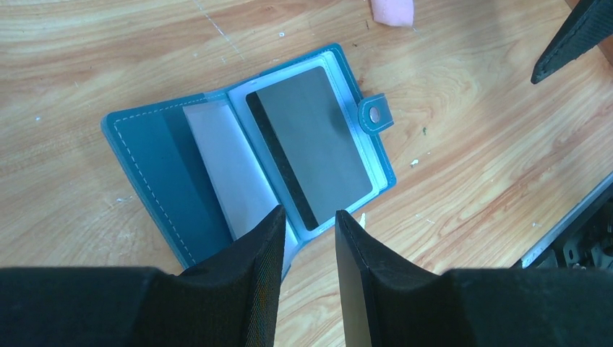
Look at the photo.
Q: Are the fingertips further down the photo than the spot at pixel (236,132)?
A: yes
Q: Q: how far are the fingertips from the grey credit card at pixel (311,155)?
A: 1.8 in
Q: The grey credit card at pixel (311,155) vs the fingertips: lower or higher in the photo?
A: higher
